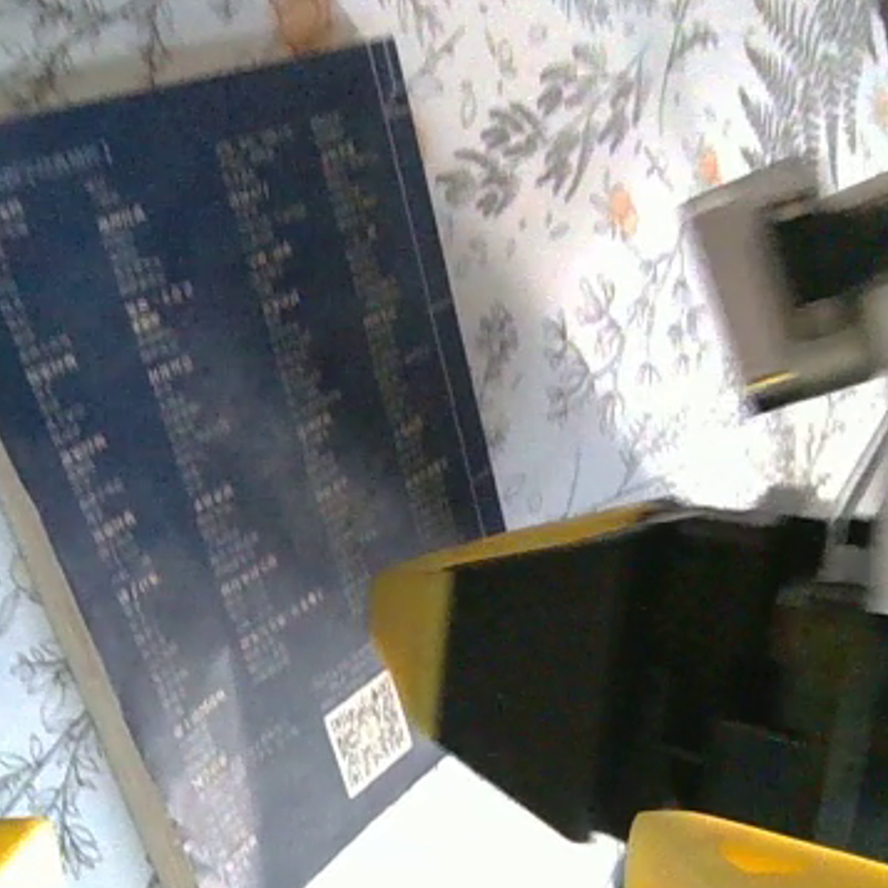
Operator: Quick one: is the gripper right or left of the fabric @ (608, 60) in the frame?
Robot: Left
Operator: With the camera as the reference point, is the dark navy book farther or closer than the fabric @ (608, 60)?
Robot: Closer
Operator: Imagine someone sliding the dark navy book over to the fabric @ (608, 60). Right or left, in the image?
Robot: Right
Operator: robot gripper, avoid the fabric @ (608, 60): which vertical image direction?
Robot: Down
Operator: On the screen, to get to the dark navy book, which vertical direction does the fabric @ (608, 60) need to take?
Robot: Down
